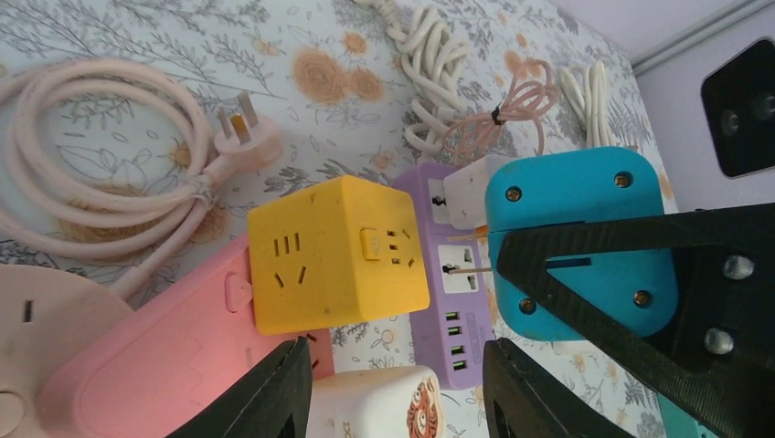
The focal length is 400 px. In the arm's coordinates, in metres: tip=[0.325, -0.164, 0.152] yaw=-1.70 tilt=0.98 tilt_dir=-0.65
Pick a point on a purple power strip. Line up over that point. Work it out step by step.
Purple power strip: at (453, 324)
Where the gripper would land: (234, 367)
Offset right in the image ≈ 0.130 m
Offset up in the image ≈ 0.027 m
Image right, in the arm's axes = (cos(yaw), sin(yaw)) = (cos(-1.70), sin(-1.70)) = (-0.129, -0.992)
Image up, in the arm's axes = (-sin(yaw), cos(yaw)) = (0.992, -0.129)
Move = offset right * image right + offset up * image up = 0.130 * (-0.129, -0.992) + 0.027 * (0.992, -0.129) = (0.010, -0.132) m
Goal = tip + move = (0.325, -0.164) + (0.010, -0.132) = (0.335, -0.296) m
Distance to move = sqrt(0.010^2 + (-0.132)^2) = 0.132 m
Lined up to begin with (within 0.02 m)? 0.132 >= 0.02, so no
